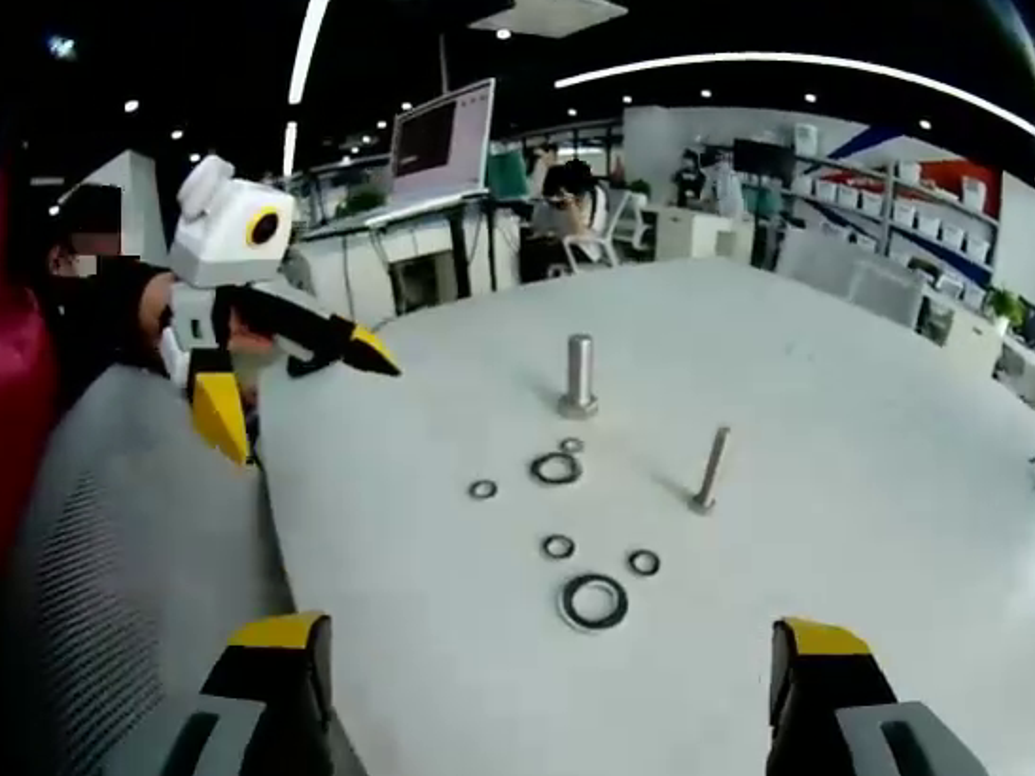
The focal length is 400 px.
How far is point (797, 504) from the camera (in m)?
0.233
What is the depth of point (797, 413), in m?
0.324
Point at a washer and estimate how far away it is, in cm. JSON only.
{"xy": [583, 582], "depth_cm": 20.0}
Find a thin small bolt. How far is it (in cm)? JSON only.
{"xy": [579, 404], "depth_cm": 32.3}
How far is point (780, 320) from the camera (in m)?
0.546
